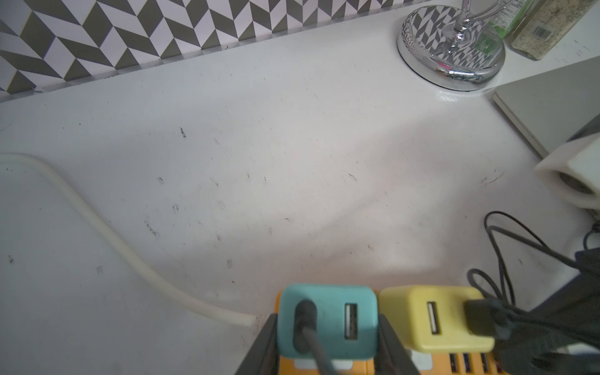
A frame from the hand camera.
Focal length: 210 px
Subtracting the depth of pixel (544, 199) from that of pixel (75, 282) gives -5.8 centimetres.
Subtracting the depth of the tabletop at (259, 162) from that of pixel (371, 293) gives -12.6 centimetres.
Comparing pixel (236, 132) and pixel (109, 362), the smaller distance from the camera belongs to pixel (109, 362).
